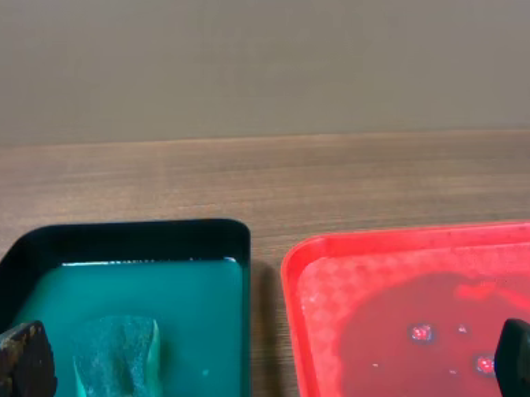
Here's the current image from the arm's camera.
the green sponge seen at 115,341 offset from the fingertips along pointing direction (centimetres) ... 13.5
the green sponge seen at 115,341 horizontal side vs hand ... left
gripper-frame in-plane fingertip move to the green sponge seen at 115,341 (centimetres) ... left by 10.0 and down by 13.6
